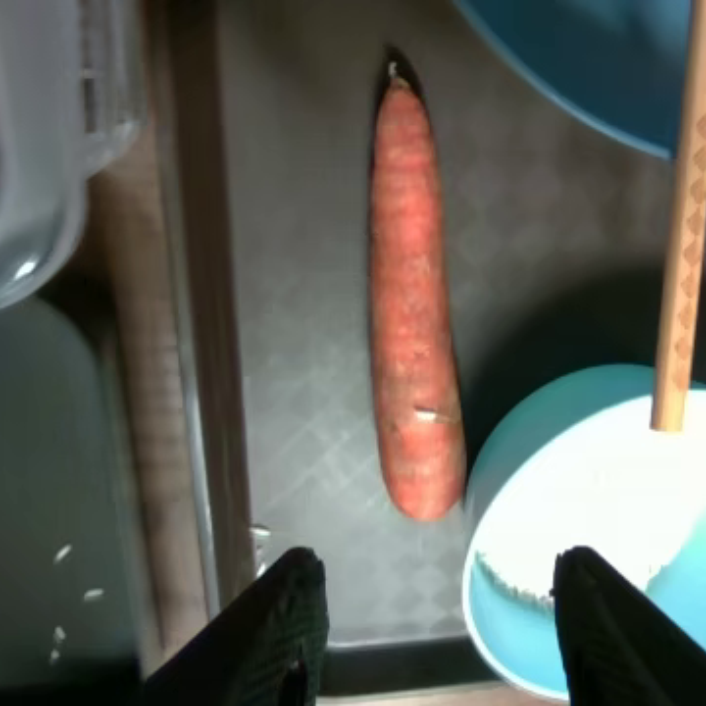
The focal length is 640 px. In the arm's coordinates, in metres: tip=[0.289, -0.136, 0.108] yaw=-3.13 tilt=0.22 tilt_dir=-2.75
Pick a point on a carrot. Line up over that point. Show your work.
Carrot: pixel (410, 342)
Spot straight below the gripper: (358, 327)
Gap right in the picture ≈ 0.012 m
Gap up in the picture ≈ 0.003 m
Picture right, in the arm's axes = (cos(yaw), sin(yaw)) = (cos(-3.13), sin(-3.13)) = (-1.000, -0.012)
Picture up, in the arm's axes = (-sin(yaw), cos(yaw)) = (0.012, -1.000)
Move = gap right × picture right + gap up × picture up = 0.012 × (-1.000, -0.012) + 0.003 × (0.012, -1.000) = (-0.012, -0.003) m
New position = tip + move = (0.289, -0.136) + (-0.012, -0.003) = (0.277, -0.139) m
Length of the move = √((-0.012)² + (-0.003)²) = 0.012 m
Lined up before the move (within 0.02 m)? 0.012 < 0.02, so yes
